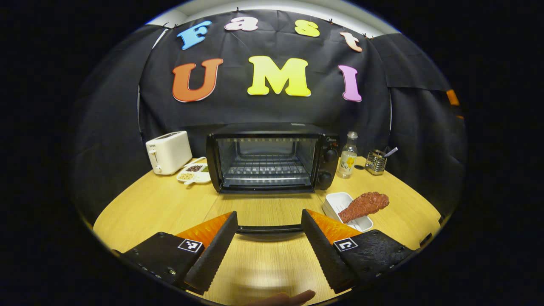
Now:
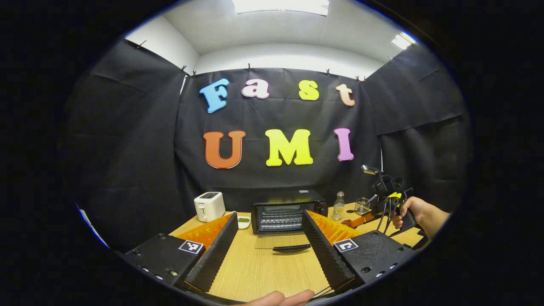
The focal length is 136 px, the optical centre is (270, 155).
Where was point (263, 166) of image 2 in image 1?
[243, 95]
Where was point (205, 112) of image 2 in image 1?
[179, 50]
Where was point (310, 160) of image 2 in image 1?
[307, 92]
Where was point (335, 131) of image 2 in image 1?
[339, 67]
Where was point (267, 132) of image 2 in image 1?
[251, 59]
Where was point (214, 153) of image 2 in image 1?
[183, 85]
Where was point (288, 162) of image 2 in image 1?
[277, 91]
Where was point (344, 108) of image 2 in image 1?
[350, 50]
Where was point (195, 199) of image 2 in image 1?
[148, 142]
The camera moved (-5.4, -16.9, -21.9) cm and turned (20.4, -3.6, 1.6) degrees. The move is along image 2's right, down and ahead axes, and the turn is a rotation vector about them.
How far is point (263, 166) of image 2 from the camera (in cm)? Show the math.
Same point in image 1: (243, 95)
Lens distortion: too large to triangulate
Depth by eye ≈ 91.1 cm
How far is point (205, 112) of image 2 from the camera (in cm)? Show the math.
Same point in image 1: (179, 50)
Lens distortion: too large to triangulate
Depth by eye ≈ 93.5 cm
